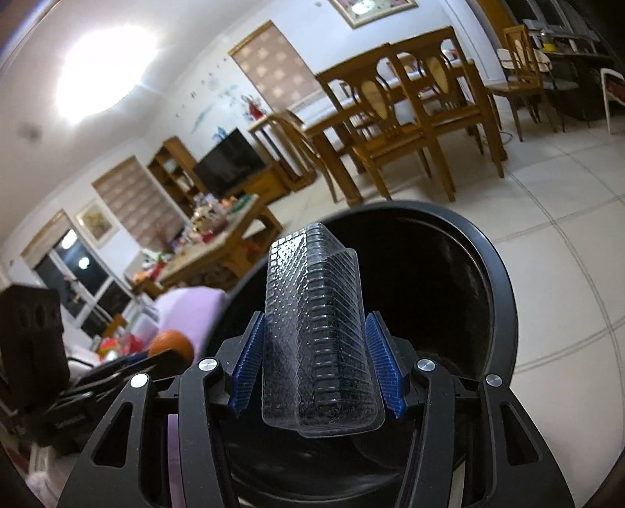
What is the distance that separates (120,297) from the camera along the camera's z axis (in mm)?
2816

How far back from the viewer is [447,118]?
106.0 cm

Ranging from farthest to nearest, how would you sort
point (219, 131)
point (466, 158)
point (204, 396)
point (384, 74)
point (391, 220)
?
1. point (219, 131)
2. point (384, 74)
3. point (466, 158)
4. point (391, 220)
5. point (204, 396)

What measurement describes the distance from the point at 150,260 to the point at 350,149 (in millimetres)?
3187

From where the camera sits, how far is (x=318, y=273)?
0.122 meters

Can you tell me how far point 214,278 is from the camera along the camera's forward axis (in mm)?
2199

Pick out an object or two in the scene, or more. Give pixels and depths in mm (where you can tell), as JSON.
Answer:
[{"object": "cluttered coffee table", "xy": [219, 250], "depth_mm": 1727}, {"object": "orange", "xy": [172, 344]}, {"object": "clear ribbed plastic container", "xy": [313, 332]}]

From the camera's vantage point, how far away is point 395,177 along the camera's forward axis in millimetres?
1881

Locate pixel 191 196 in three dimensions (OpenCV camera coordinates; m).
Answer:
(-2.168, -1.156, 3.805)

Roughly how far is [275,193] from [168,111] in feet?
8.424

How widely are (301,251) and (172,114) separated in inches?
178.94

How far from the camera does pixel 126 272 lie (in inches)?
113.19

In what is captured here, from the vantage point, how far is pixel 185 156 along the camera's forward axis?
3.442 m

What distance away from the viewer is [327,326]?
103 mm

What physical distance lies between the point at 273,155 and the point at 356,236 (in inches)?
126.12

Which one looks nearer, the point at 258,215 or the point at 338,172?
the point at 338,172

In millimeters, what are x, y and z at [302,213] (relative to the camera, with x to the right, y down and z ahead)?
(-115, -487, 2410)

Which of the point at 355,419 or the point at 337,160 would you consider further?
the point at 337,160
